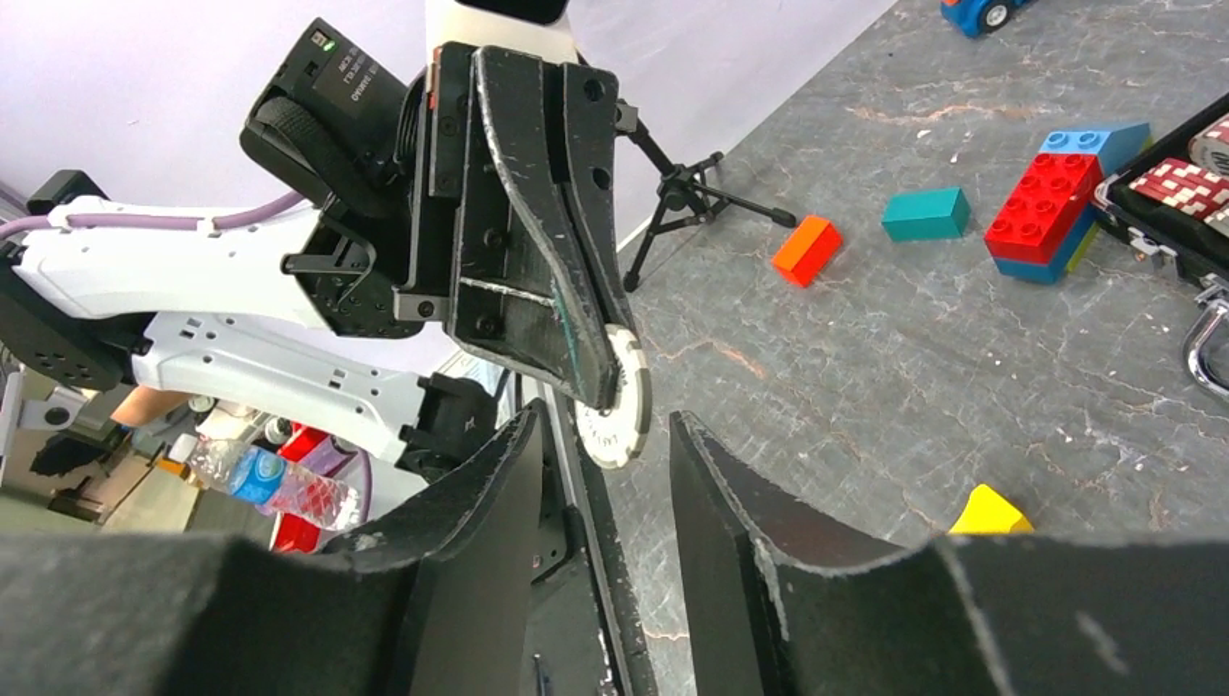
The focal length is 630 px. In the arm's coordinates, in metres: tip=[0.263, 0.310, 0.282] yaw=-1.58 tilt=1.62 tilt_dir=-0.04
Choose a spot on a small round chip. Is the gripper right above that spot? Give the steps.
Small round chip: pixel (615, 416)
Going straight down, the gripper lands at: (639, 446)
Offset right in the image ~ -0.006 m
Offset up in the image ~ 0.011 m
Image right, in the arm's axes = (cos(yaw), sin(yaw)) = (cos(-1.58), sin(-1.58)) = (-0.009, -1.000)
Image up, in the arm's axes = (-sin(yaw), cos(yaw)) = (1.000, -0.009)
Move = offset right * image right + offset up * image up = -0.006 * (-0.009, -1.000) + 0.011 * (1.000, -0.009) = (0.011, 0.006) m
New position = tip + move = (0.263, 0.310) + (0.011, 0.006) = (0.274, 0.316) m
Distance to move = sqrt(0.011**2 + 0.006**2) = 0.013 m
Lined up (within 0.02 m)? 0.013 < 0.02, so yes
